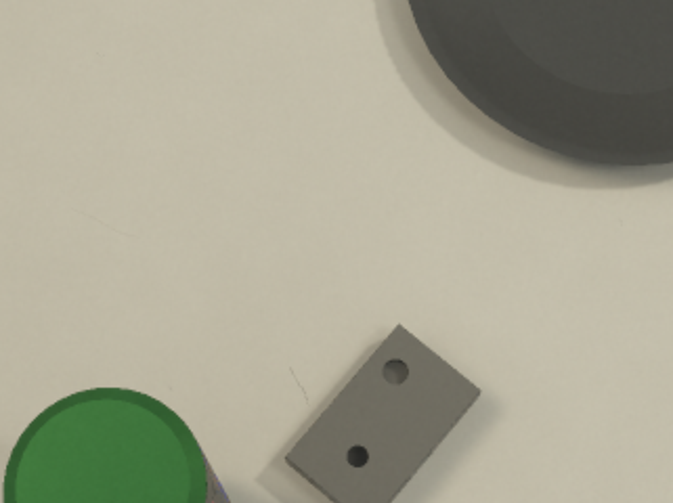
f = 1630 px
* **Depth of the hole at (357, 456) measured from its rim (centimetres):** 0.8 centimeters
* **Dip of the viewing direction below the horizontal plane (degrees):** 74°
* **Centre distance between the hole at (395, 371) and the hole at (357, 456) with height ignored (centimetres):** 3.2 centimeters
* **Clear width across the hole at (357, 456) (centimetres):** 0.7 centimeters
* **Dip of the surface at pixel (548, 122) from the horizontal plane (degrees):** 22°
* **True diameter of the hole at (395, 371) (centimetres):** 0.9 centimeters
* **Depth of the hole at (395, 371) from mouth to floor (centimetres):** 0.4 centimeters
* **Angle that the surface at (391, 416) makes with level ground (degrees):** 0°
